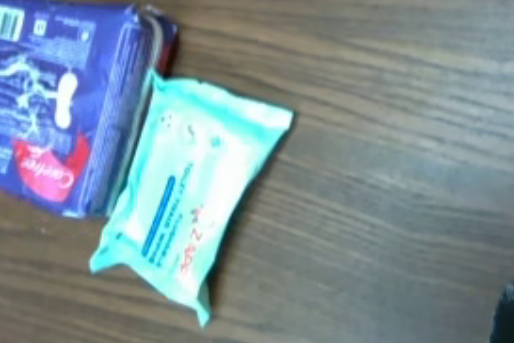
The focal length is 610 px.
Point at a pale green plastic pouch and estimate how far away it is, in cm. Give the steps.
Location: (211, 132)
Endpoints: (146, 279), (225, 91)
Size in pixels = sqrt((225 - 146)^2 + (279 - 91)^2) = 204 px
Actual size: about 11.6 cm
Distance from the camera = focal length * actual size / size in pixels = 610 * 11.6 / 204 = 34.7 cm
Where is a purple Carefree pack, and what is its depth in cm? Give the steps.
Location: (61, 57)
Endpoints: (11, 193), (85, 3)
Size in pixels = sqrt((85 - 11)^2 + (193 - 3)^2) = 204 px
Actual size: about 12.0 cm
Distance from the camera = focal length * actual size / size in pixels = 610 * 12.0 / 204 = 35.9 cm
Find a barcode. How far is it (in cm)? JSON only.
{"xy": [2, 17], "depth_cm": 37.8}
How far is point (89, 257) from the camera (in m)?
0.40
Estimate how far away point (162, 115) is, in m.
0.35
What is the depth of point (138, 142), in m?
0.36
